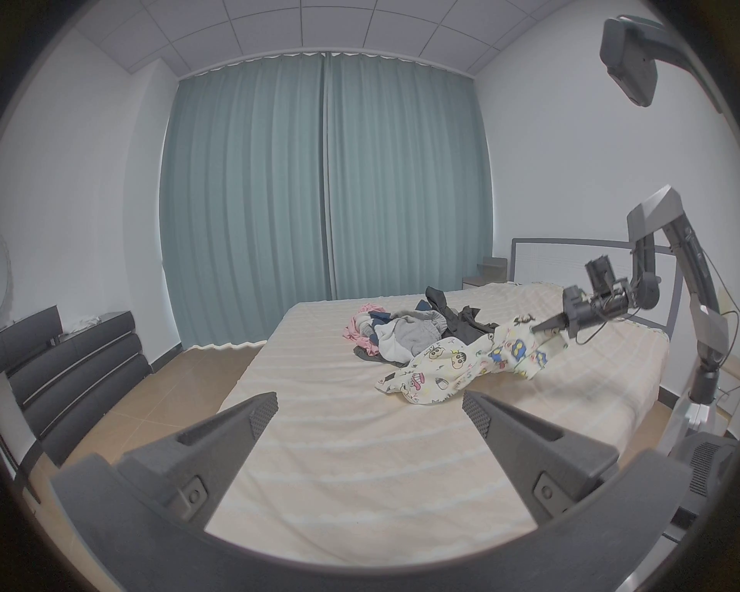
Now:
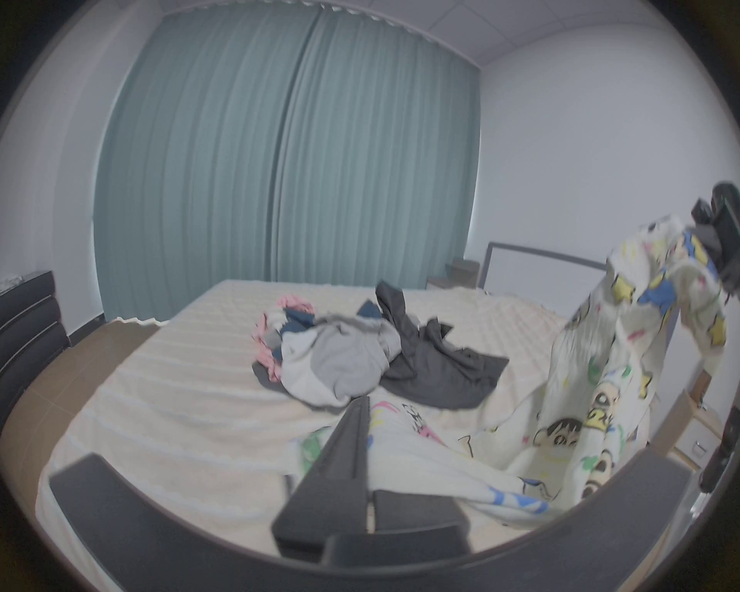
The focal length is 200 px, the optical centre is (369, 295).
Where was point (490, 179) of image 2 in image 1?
[503, 181]
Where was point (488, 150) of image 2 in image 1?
[496, 154]
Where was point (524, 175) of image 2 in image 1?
[531, 172]
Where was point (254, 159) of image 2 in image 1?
[304, 203]
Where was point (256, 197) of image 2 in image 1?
[311, 233]
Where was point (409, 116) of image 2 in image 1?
[421, 142]
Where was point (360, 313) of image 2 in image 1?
[417, 309]
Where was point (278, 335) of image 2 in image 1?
[370, 327]
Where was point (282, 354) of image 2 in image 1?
[377, 336]
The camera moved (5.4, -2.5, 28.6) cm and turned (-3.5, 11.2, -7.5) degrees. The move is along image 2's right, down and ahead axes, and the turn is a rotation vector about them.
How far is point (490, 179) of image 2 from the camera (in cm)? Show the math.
In image 1: (503, 181)
Lens distortion: too large to triangulate
Depth by eye ~ 149.0 cm
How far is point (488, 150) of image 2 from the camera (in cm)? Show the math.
In image 1: (496, 154)
Lens distortion: too large to triangulate
Depth by eye ~ 144.6 cm
